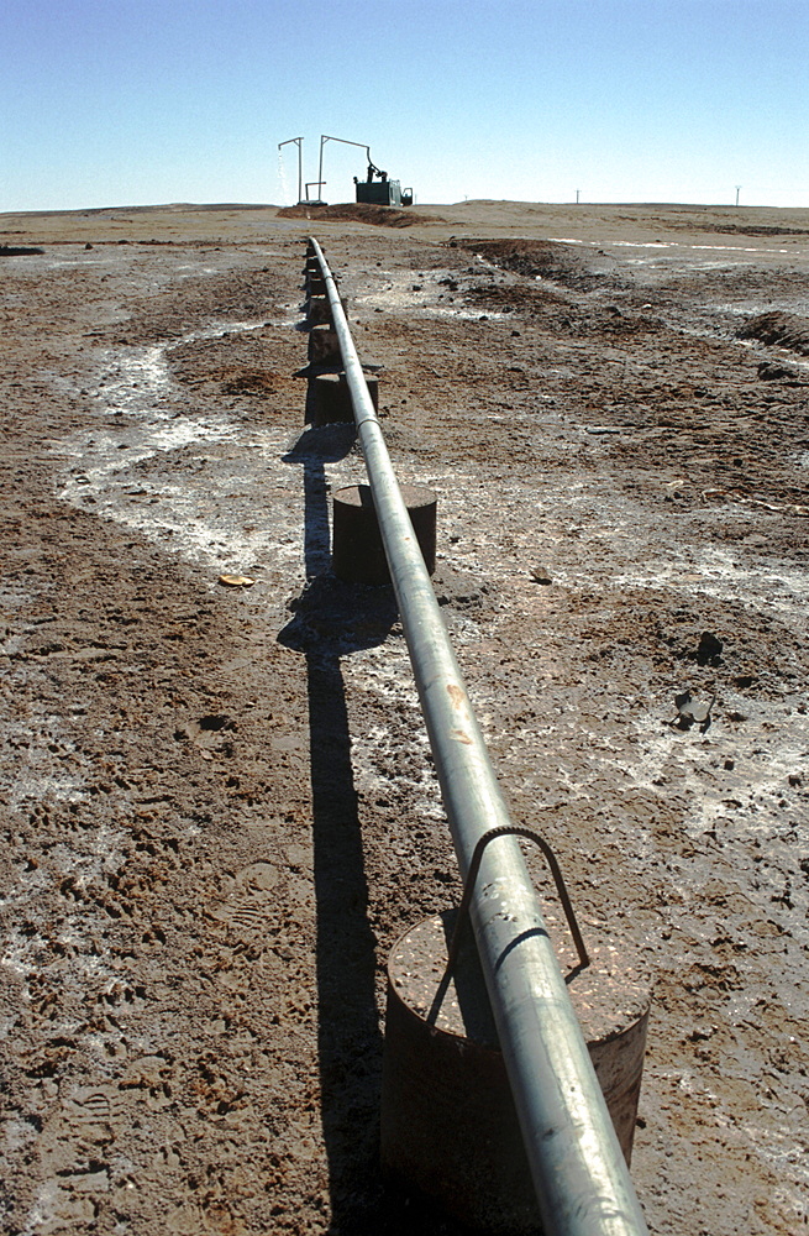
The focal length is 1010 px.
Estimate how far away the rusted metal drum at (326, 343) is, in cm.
743.4
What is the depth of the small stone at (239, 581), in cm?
432.8
